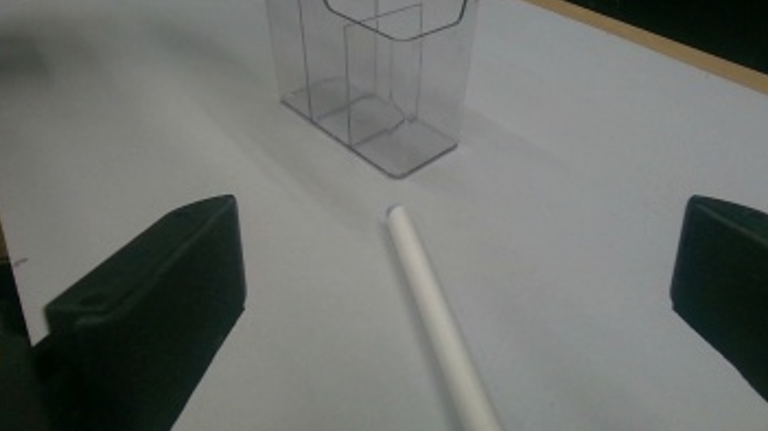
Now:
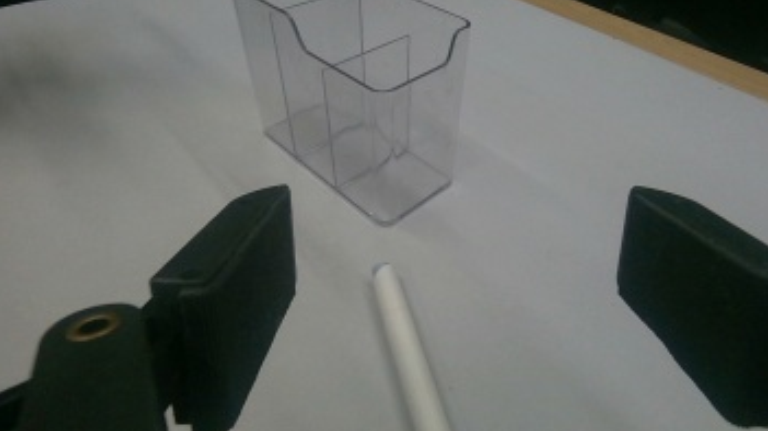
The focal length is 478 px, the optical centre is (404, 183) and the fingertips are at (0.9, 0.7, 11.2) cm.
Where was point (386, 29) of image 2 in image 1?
out of view
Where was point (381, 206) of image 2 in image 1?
[393, 162]
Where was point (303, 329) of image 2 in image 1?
[321, 259]
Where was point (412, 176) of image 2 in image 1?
[421, 138]
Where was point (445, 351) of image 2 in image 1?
[456, 281]
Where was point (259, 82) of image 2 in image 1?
[280, 49]
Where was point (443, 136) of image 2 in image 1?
[449, 106]
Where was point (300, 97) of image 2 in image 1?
[320, 64]
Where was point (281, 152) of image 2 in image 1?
[297, 117]
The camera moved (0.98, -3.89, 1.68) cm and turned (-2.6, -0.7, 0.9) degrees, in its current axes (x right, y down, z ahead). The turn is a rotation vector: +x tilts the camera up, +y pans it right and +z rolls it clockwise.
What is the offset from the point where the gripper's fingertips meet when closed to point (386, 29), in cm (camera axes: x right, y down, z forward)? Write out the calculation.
Match in image 1: out of view, so can't triangulate
Depth ≈ 26.7 cm
Right of the camera = (x - centre x) × depth / focal length = (386 - 404) × 26.7 / 478 = -1.0 cm
Down from the camera = (y - centre y) × depth / focal length = (29 - 183) × 26.7 / 478 = -8.6 cm
Offset = (right, down, depth) - fingertips = (-1.0, -8.6, 26.7) - (0.9, 0.7, 11.2) = (-1.9, -9.3, 15.5) cm
Between the fingers? no
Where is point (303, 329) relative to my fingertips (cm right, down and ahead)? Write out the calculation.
Match in image 1: (321, 259)
Lens distortion: small
Corrected for the turn = (321, 259) rotated by (2.6, 0.7, -0.9) degrees = (329, 238)
Shift in y = 238 - 329 = -91 px
Pixels from centre = 238 - 183 = 55 px
Depth = (focal length × move down - pixels from centre × move ahead) / shift = (478 × (-3.89) - 55 × 1.68) / (-91) = (-1859.42 - 92.4) / (-91) = -1951.82 / (-91) = 21.4 cm
Right of the camera = (x - centre x) × depth / focal length = (303 - 404) × 21.4 / 478 = -4.5 cm
Down from the camera = (y - centre y) × depth / focal length = (329 - 183) × 21.4 / 478 = 6.5 cm
Offset = (right, down, depth) - fingertips = (-4.5, 6.5, 21.4) - (0.9, 0.7, 11.2) = (-5.4, 5.8, 10.2) cm
Between the fingers? no
